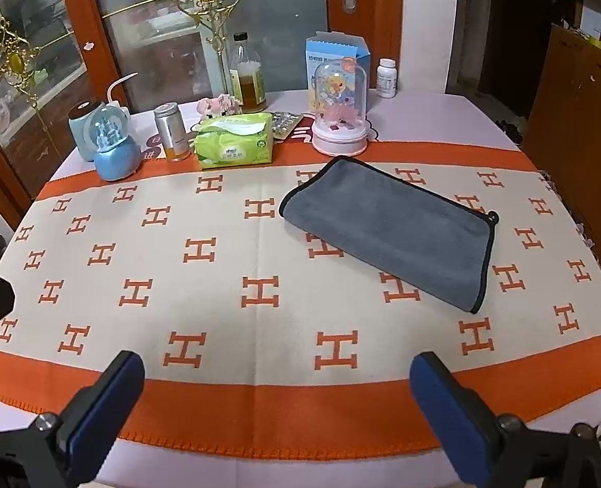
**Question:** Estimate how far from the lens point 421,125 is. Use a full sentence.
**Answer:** Point 421,125 lies at roughly 65.3cm from the camera.

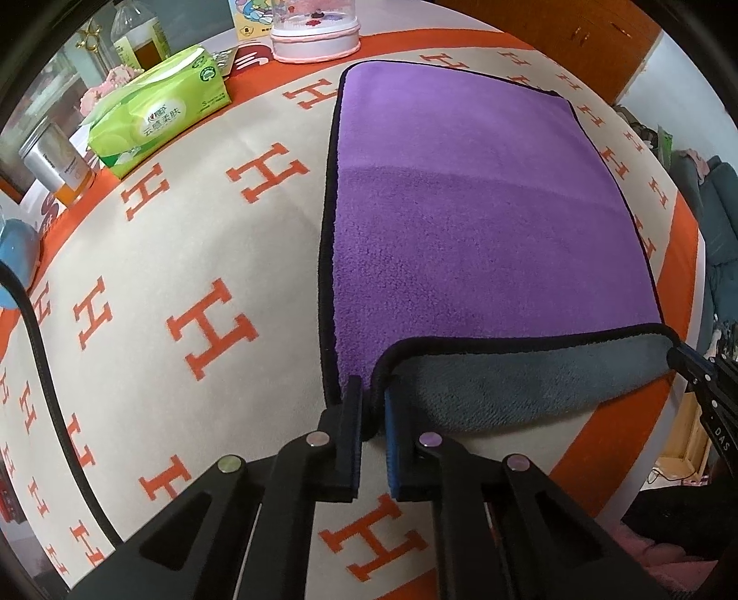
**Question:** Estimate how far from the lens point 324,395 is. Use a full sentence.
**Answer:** Point 324,395 lies at roughly 13.4cm from the camera.

